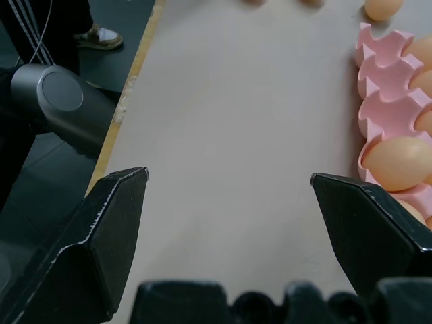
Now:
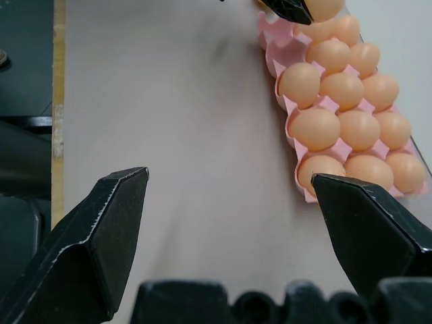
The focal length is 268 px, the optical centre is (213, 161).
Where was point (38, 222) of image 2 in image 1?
hidden
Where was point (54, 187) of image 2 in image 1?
[103, 149]
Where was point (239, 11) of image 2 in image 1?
[343, 22]
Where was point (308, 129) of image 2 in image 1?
[388, 164]
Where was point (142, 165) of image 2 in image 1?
[190, 152]
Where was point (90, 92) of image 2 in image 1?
[165, 71]
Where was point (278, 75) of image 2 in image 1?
[367, 96]
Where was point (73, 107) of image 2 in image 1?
[145, 81]
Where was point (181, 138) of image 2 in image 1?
[238, 137]
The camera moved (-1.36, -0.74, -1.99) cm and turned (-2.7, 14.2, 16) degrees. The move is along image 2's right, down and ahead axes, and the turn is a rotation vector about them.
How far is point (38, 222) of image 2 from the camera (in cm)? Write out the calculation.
Same point in image 1: hidden, so can't triangulate
Depth by eye ≈ 84.6 cm
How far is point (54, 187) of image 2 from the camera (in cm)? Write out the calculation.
Same point in image 1: (103, 149)
Lens distortion: small
Corrected for the turn = (103, 149) rotated by (2.7, -14.2, -16) degrees = (15, 179)
Parallax in x = 15 - 54 = -39 px
Pixels from centre = 15 - 213 = -198 px
Depth = (focal length · move right - pixels from centre · move ahead) / parallax = (268 · (-1.36) - (-198) · (-1.99)) / (-39) = (-364.48 - 394.02) / (-39) = -758.5 / (-39) = 19.4 cm
